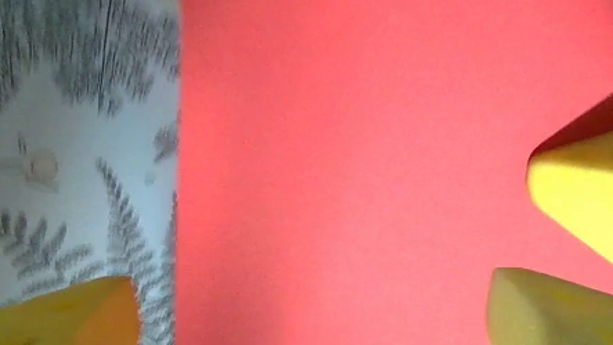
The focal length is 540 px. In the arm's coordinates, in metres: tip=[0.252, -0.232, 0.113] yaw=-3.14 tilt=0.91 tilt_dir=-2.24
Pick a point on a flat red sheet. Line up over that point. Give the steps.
Flat red sheet: at (381, 143)
Where the gripper would land: (114, 265)
Error right in the image ≈ 0.056 m
Error up in the image ≈ 0.035 m
Image right, in the arm's axes = (cos(yaw), sin(yaw)) = (cos(-3.14), sin(-3.14)) = (-1.000, -0.002)
Image up, in the arm's axes = (-sin(yaw), cos(yaw)) = (0.002, -1.000)
Move = error right * image right + error up * image up = 0.056 * (-1.000, -0.002) + 0.035 * (0.002, -1.000) = (-0.056, -0.035) m
Target = tip + move = (0.252, -0.232) + (-0.056, -0.035) = (0.196, -0.267) m
Distance to move = sqrt((-0.056)^2 + (-0.035)^2) = 0.066 m
Lined up to begin with (within 0.02 m)? 0.066 >= 0.02, so no
